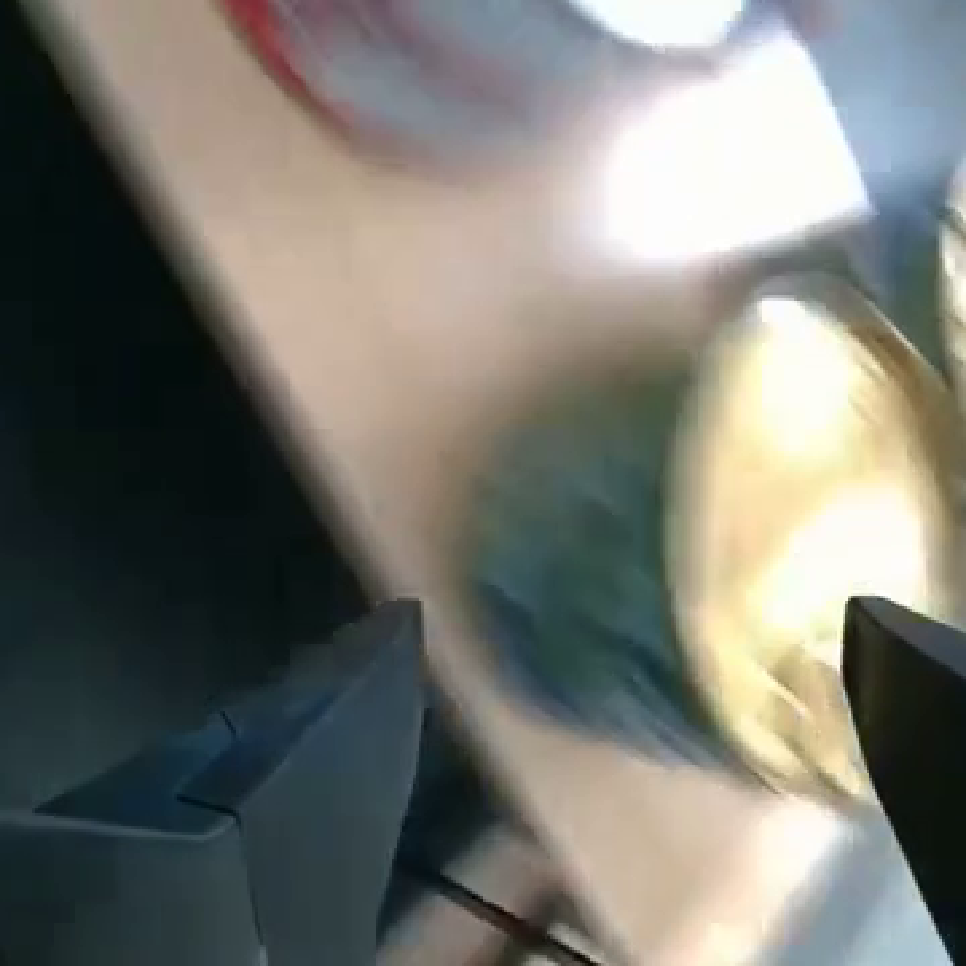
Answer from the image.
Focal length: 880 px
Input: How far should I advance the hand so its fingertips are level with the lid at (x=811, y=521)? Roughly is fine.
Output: Estimated 6 cm.
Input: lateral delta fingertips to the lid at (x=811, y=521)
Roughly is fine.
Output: Best guess: 4 cm to the right.
